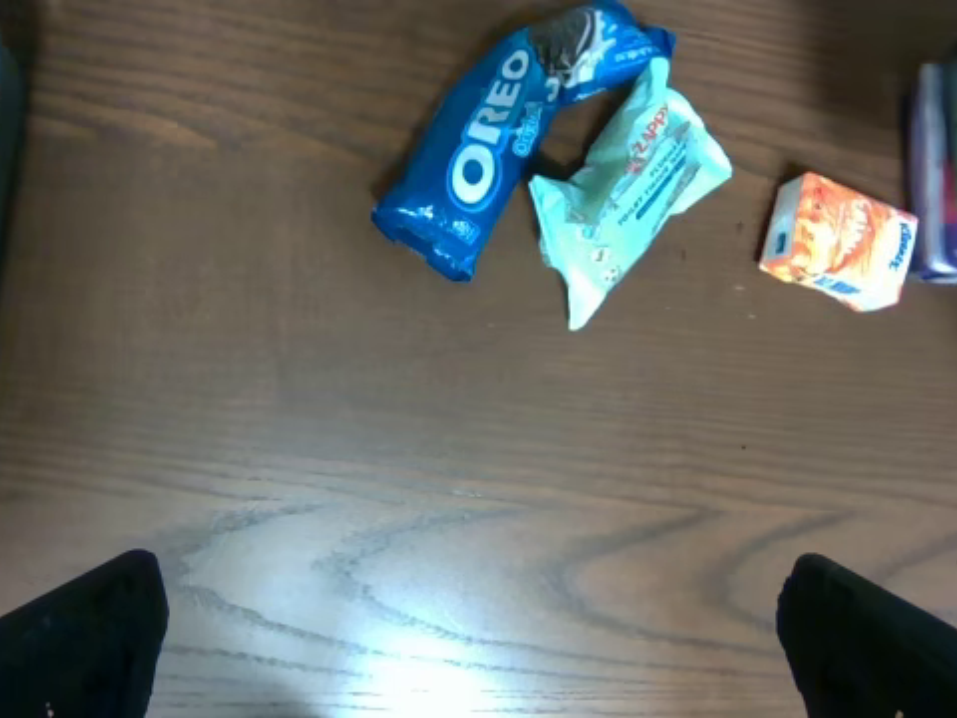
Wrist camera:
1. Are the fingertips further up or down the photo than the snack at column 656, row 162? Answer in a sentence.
In the photo, the fingertips appear further down.
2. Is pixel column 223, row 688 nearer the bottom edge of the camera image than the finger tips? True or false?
True.
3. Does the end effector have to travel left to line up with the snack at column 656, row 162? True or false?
false
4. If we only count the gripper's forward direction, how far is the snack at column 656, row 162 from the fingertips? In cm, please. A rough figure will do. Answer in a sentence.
The remaining forward travel before the fingers are even with the snack at column 656, row 162 is 25 cm.
